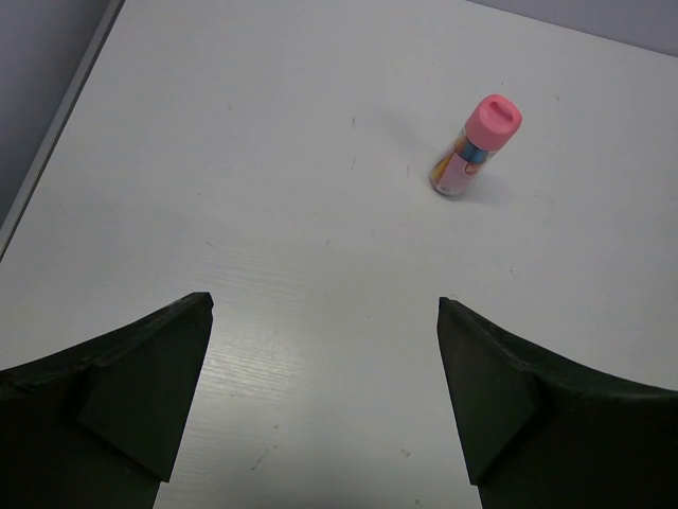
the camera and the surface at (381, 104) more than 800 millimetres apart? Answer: no
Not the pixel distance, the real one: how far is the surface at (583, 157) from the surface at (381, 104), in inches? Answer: 10.7 inches
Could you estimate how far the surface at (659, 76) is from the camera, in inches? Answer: 24.2 inches
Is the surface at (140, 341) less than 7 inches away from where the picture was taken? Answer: yes
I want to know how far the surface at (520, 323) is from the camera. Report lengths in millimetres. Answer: 436 millimetres
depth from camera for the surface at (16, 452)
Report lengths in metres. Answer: 0.062 metres
